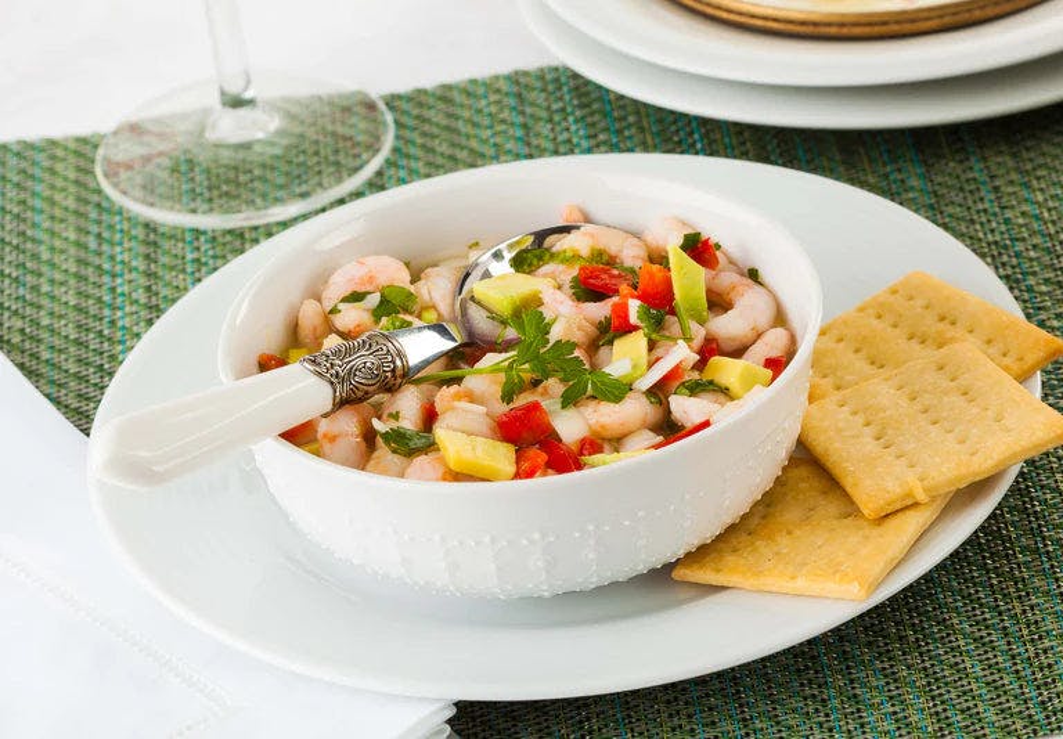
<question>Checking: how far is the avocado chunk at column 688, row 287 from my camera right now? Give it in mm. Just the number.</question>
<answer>635</answer>
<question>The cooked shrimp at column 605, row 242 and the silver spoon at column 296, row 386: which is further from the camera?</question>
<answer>cooked shrimp</answer>
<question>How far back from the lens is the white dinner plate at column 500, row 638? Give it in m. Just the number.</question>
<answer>0.567</answer>
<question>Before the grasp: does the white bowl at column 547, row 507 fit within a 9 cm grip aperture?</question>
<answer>No.</answer>
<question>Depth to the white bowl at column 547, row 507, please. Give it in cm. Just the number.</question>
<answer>55.4</answer>
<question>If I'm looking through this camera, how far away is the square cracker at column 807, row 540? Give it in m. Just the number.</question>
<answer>0.585</answer>
